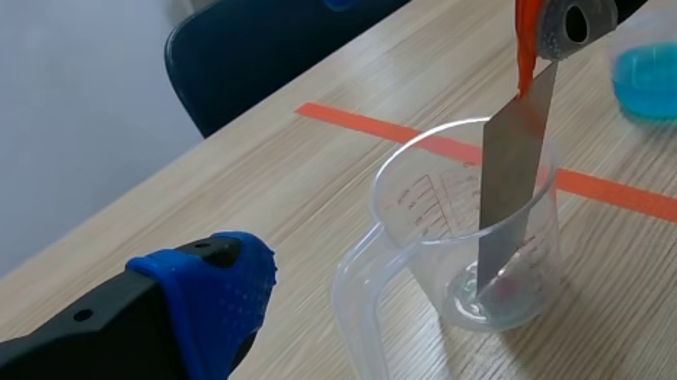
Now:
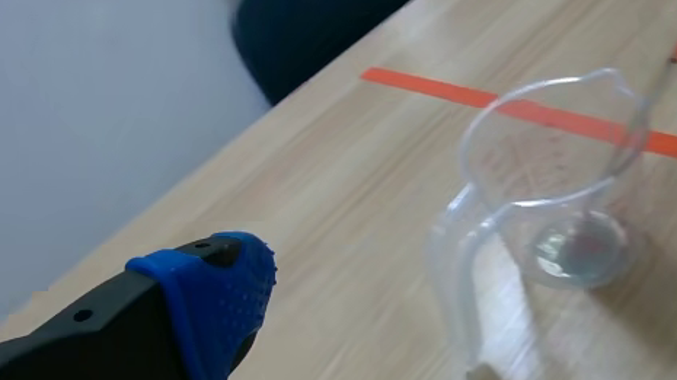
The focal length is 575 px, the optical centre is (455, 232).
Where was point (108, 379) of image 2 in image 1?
on the gripper
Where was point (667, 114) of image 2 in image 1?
[592, 157]
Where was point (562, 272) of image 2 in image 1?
[479, 315]
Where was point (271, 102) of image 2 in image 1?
[204, 133]
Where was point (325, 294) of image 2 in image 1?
hidden
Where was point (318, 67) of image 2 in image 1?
[256, 101]
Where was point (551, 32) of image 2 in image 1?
[486, 75]
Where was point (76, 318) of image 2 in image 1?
on the gripper
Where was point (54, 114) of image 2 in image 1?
out of view
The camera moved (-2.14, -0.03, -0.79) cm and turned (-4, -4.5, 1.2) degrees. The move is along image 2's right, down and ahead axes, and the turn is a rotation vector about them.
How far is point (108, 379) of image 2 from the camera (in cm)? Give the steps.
Same point in image 1: it moves with the camera, so can't triangulate
Depth by eye ~ 7.3 cm
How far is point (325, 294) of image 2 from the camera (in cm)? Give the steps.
Same point in image 1: hidden, so can't triangulate
Depth by eye ~ 38.5 cm
